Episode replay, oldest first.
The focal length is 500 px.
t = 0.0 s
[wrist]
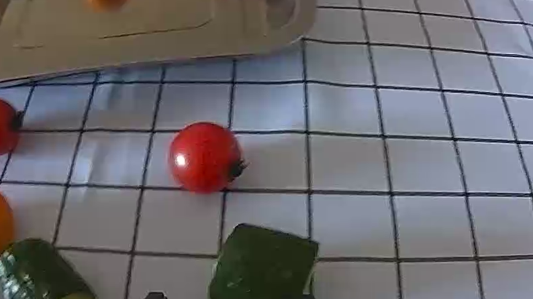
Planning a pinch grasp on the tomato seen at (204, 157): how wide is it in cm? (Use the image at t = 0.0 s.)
~3.4cm
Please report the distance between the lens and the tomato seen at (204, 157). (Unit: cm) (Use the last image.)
~22.7cm
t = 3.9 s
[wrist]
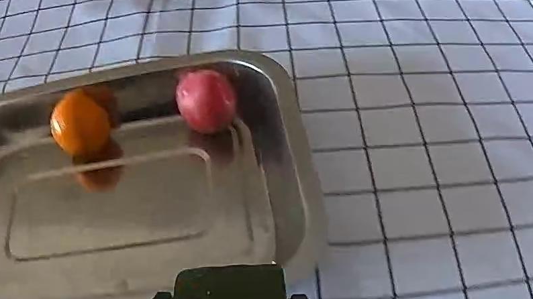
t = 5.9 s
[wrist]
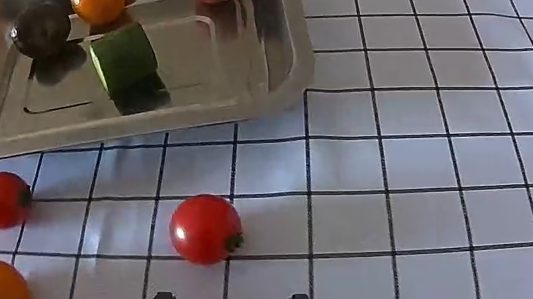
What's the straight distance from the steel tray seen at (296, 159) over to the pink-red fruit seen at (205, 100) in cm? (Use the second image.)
~7.4cm
